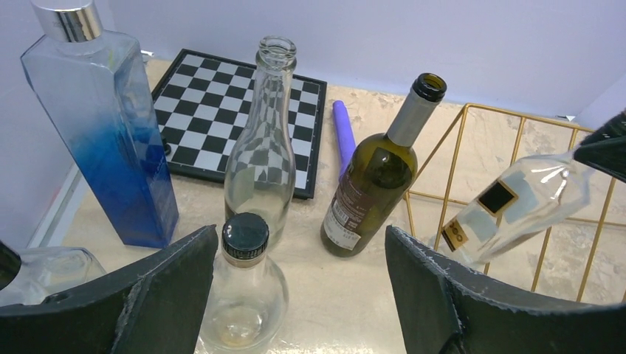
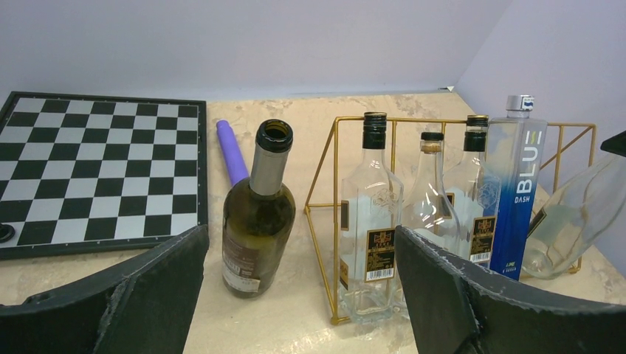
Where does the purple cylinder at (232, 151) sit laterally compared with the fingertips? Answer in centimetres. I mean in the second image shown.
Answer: 14.0 to the left
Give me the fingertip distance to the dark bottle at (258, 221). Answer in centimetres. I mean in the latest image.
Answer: 15.9
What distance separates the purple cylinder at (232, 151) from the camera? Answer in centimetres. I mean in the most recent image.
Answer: 55.7
